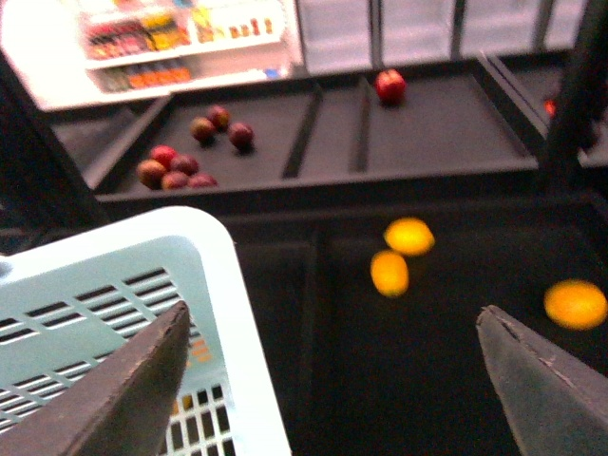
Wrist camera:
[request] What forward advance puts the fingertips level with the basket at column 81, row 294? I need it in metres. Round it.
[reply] 0.10
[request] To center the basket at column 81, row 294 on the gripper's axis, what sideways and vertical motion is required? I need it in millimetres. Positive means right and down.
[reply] [-145, 78]
